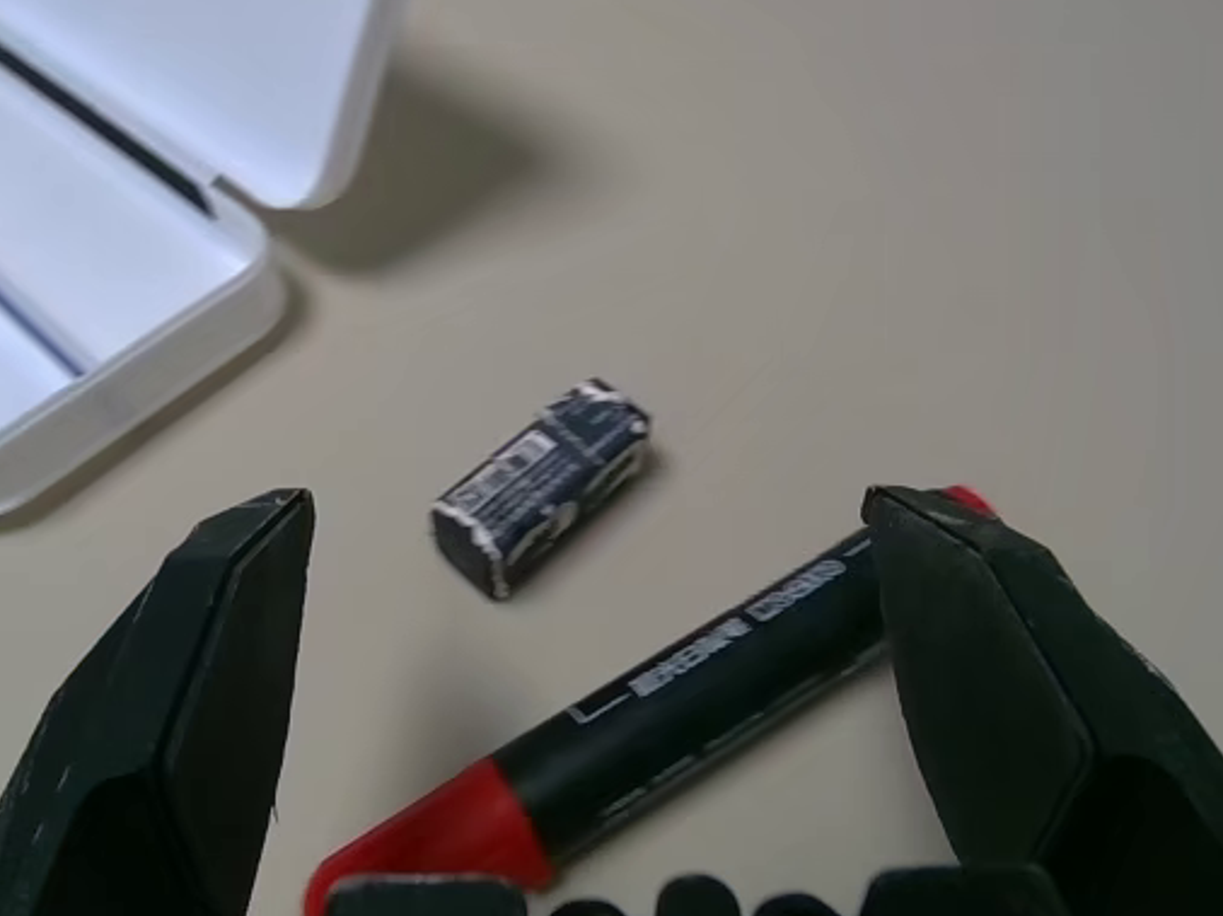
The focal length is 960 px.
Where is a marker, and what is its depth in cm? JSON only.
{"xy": [583, 772], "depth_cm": 13.0}
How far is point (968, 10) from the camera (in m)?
0.270
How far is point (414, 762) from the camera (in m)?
0.147
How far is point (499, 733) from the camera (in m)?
0.150
